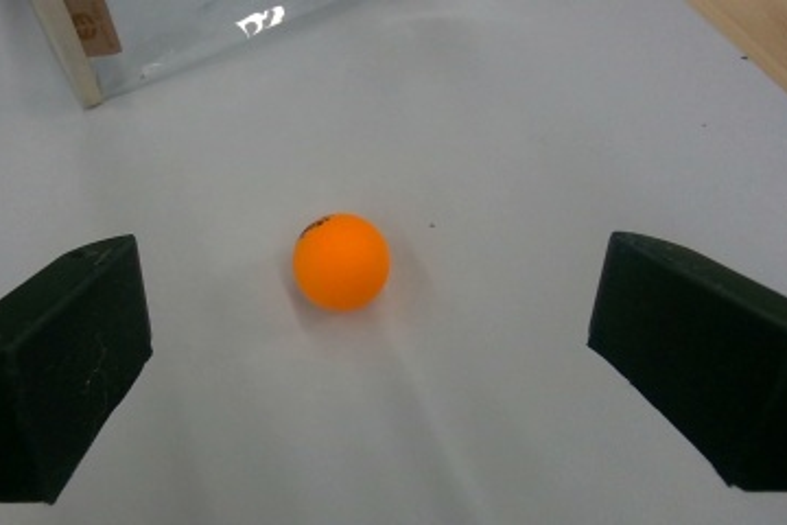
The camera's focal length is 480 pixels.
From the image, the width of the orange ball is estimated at 37 mm.
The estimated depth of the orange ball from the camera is 180 mm.
